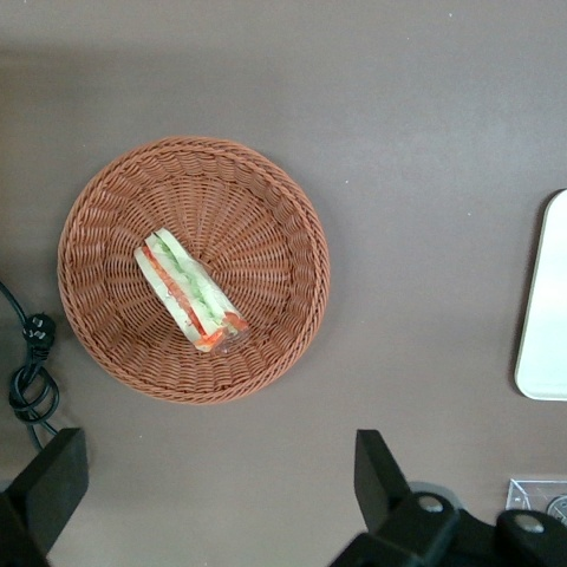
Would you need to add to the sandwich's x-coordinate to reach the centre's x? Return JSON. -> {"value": "yes"}
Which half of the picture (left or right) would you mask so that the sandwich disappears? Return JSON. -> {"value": "left"}
